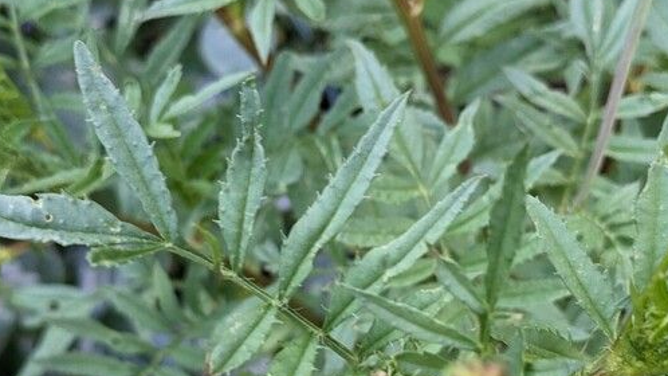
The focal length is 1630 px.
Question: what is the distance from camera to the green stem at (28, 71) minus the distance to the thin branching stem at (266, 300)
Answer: 10.6 cm.

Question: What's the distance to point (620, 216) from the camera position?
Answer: 34.5 cm.

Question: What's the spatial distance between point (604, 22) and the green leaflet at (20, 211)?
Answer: 18.8 cm.

